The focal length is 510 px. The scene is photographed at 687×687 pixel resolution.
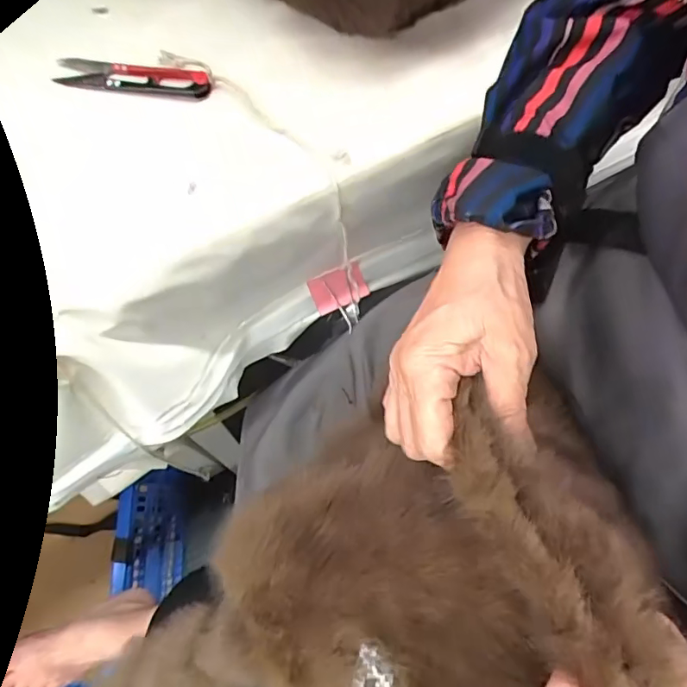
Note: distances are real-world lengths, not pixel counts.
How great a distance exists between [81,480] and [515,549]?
0.331 meters

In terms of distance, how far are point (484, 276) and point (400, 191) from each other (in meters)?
0.170

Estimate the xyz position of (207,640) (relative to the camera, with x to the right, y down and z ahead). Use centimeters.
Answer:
(-7.0, 15.2, 26.2)

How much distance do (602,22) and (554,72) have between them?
0.028 metres

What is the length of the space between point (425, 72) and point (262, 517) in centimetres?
33.5

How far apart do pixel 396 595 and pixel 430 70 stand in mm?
358

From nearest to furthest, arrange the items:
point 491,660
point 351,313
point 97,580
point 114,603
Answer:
1. point 491,660
2. point 351,313
3. point 114,603
4. point 97,580

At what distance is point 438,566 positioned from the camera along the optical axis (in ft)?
0.761

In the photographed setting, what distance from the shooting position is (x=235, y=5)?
385 millimetres

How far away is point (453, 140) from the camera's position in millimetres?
358

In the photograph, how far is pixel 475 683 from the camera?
237mm

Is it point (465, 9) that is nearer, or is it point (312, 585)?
point (312, 585)

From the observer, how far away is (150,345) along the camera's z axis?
0.355 m

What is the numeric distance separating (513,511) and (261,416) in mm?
316

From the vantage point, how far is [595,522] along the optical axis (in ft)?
0.684

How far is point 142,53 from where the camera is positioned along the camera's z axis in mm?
456

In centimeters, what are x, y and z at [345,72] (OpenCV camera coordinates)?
(0.2, -20.9, 39.6)

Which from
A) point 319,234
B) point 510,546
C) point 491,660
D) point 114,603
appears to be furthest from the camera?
point 114,603

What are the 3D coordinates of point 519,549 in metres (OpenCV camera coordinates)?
(0.072, 0.084, 0.210)

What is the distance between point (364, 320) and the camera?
437 millimetres

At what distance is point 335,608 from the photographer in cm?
23.7

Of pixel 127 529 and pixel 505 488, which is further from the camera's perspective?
pixel 127 529

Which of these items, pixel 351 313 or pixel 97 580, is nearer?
pixel 351 313
